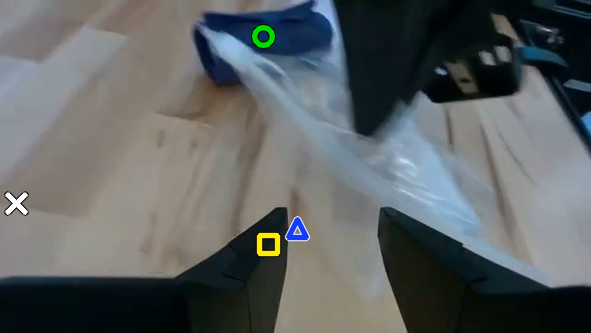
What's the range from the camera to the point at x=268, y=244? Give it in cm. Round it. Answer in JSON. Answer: {"answer_cm": 7}
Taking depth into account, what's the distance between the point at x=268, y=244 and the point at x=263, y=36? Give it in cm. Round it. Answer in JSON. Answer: {"answer_cm": 19}
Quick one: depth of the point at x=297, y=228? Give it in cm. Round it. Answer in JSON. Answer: {"answer_cm": 17}
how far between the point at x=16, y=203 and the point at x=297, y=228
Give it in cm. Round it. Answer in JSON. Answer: {"answer_cm": 15}
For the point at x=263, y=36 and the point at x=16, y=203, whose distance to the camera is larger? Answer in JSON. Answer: {"answer": "point at x=263, y=36"}
